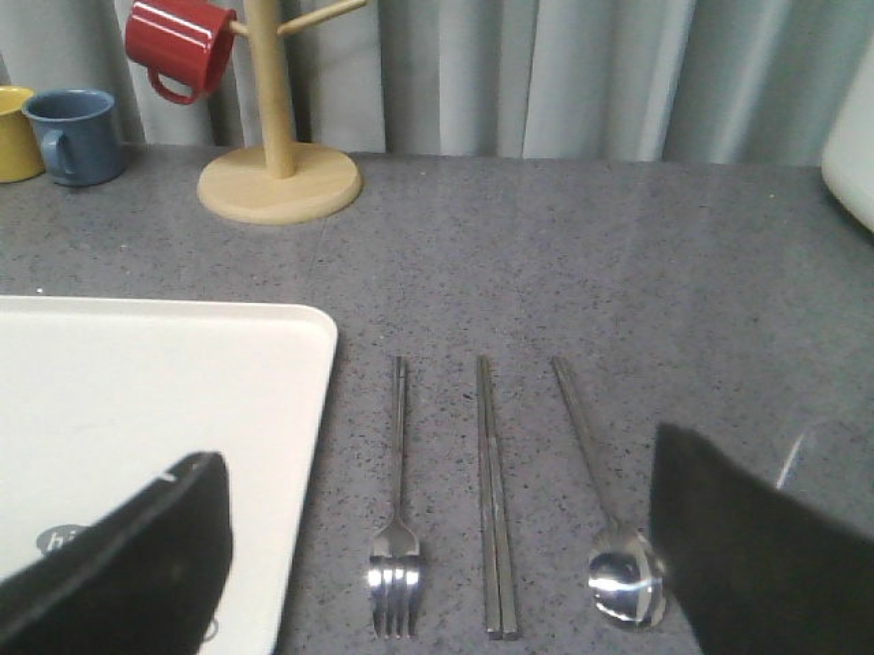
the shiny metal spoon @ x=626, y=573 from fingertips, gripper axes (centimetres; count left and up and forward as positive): -9, -16, 16
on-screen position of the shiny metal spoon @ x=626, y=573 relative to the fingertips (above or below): below
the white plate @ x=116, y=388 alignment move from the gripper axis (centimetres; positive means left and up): 20, -12
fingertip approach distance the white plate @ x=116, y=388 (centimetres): 27
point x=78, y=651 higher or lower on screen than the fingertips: lower
